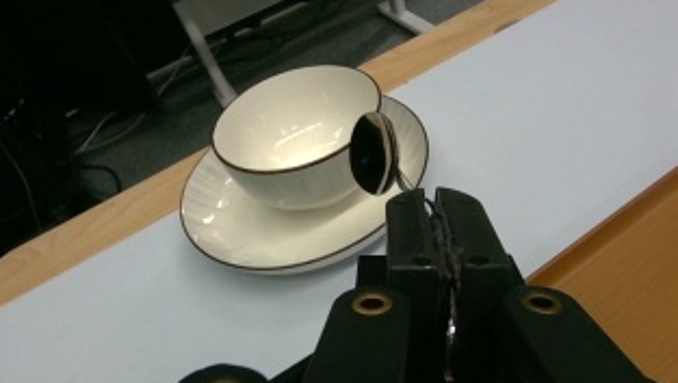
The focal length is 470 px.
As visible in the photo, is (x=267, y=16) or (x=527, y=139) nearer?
(x=527, y=139)

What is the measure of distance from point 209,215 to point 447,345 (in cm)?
28.8

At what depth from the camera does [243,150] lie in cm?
33.5

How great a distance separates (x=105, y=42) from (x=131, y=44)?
36.3cm

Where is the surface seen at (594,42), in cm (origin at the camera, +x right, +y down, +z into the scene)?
(22.7, -13.3, 40.2)

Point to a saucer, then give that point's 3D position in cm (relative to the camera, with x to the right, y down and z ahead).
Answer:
(252, 239), at (-5.9, 3.3, 33.2)

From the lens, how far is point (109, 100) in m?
1.721

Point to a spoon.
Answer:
(375, 154)

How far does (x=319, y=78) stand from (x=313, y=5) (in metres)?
1.923

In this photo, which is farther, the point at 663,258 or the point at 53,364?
the point at 53,364

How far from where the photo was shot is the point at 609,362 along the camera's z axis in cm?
5.7

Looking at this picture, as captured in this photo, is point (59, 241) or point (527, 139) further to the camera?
point (59, 241)

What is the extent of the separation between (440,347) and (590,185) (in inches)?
10.28

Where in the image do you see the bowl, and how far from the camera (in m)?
(295, 135), 0.360 m

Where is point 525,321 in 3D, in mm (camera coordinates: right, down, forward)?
(28, 19, 67)

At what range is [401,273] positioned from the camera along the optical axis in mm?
80

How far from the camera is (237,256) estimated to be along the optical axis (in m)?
0.313

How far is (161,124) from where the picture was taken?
178.4cm

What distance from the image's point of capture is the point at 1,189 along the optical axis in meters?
1.260

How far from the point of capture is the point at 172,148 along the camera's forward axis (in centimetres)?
165.5
